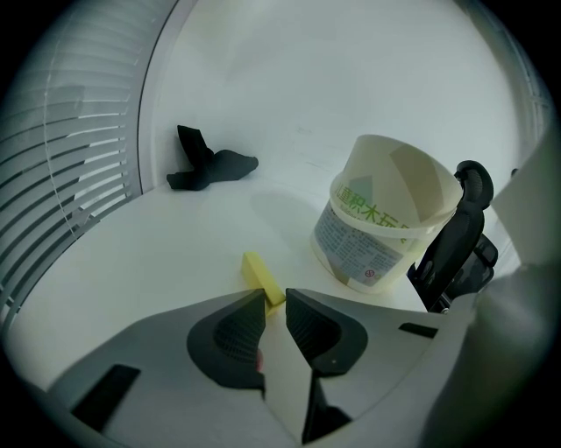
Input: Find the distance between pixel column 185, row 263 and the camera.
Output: 127 millimetres
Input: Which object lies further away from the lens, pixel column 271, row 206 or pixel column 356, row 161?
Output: pixel column 271, row 206
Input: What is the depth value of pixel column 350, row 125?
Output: 360 millimetres
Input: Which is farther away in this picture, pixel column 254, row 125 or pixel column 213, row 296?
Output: pixel column 254, row 125
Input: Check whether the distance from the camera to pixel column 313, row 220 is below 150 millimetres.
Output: nope
